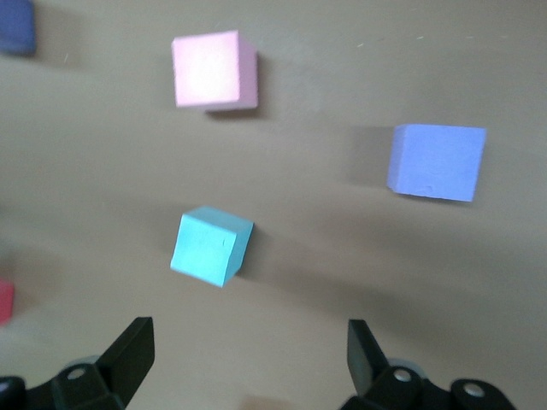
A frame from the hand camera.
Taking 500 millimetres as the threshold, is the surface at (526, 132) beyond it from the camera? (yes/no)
No
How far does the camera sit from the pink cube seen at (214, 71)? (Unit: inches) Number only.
11.9
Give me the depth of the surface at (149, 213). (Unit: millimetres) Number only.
412
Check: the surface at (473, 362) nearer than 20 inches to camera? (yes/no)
Yes
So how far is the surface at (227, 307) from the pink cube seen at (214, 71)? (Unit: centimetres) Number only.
27.1
